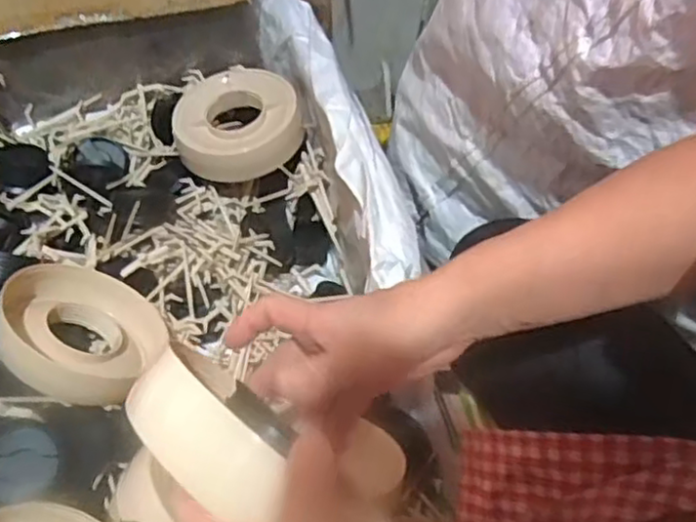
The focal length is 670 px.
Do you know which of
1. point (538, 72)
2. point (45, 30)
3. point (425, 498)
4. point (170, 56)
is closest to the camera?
point (538, 72)

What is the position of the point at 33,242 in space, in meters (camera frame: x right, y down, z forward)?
(-0.342, -0.020, 0.707)

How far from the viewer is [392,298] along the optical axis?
36.9 cm

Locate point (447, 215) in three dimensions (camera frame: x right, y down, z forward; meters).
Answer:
(0.105, -0.048, 0.740)

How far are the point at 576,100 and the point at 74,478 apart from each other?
503 mm

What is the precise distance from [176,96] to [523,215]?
19.59 inches

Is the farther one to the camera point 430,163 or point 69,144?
point 69,144

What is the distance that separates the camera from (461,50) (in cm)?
62.5

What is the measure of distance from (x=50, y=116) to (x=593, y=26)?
748mm

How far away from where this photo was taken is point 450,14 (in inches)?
25.18

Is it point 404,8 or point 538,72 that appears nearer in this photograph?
point 538,72

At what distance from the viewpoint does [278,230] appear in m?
0.786

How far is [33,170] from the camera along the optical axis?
798 mm

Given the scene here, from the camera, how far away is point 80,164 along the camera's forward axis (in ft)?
2.777

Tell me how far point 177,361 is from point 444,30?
45.3 cm

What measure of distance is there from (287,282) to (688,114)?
0.470 metres

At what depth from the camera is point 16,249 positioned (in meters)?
0.701

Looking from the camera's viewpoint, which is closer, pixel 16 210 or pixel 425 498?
pixel 425 498

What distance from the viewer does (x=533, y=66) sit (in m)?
0.528

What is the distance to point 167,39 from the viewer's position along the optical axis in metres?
0.932

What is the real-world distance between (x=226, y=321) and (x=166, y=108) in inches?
12.84

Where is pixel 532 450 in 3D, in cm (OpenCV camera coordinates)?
(13.3, 13.8, 49.6)

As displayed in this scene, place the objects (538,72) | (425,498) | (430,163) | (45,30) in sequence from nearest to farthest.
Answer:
(538,72) → (425,498) → (430,163) → (45,30)
